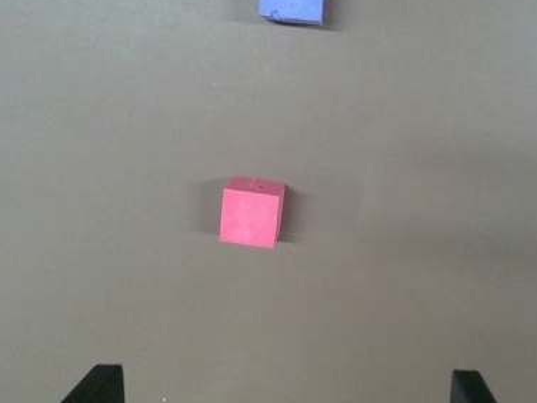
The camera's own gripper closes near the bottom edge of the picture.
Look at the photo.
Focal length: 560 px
Q1. how much to move the arm left or right and up or down so it lines up with the red-pink cube
In inches, please. Use signs: + is right and down.
A1. [-2.5, -0.6]

Q2. What's the distance from my viewpoint to the red-pink cube? In inches, please.
A2. 22.8

